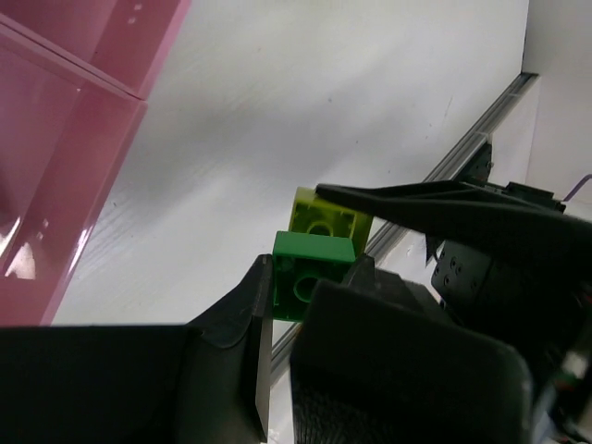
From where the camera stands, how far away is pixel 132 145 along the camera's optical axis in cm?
22.1

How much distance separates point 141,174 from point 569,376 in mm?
234

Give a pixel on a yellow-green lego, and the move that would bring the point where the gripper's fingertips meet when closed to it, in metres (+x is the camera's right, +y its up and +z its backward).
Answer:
(326, 215), offset (0.021, 0.021, -0.031)

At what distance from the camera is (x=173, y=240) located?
265 millimetres

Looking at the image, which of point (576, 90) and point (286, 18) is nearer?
point (286, 18)

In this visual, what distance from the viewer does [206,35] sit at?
0.23 m

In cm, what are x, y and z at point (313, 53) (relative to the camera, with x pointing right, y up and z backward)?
(1.4, 13.8, -29.1)

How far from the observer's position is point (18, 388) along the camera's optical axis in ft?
0.10

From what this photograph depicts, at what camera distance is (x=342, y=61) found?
12.41 inches

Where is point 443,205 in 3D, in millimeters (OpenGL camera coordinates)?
(59, 8, -145)

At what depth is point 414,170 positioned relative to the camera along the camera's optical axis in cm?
47.1

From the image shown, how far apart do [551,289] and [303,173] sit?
236 mm

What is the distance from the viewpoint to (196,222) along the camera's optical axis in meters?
0.27

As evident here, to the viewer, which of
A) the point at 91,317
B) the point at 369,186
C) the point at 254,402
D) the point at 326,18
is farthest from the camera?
the point at 369,186

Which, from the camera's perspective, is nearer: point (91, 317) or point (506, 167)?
point (91, 317)

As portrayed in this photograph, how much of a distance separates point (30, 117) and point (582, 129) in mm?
828

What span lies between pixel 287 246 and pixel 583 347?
0.330 feet

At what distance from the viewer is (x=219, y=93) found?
24.9cm

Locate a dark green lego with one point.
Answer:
(314, 268)
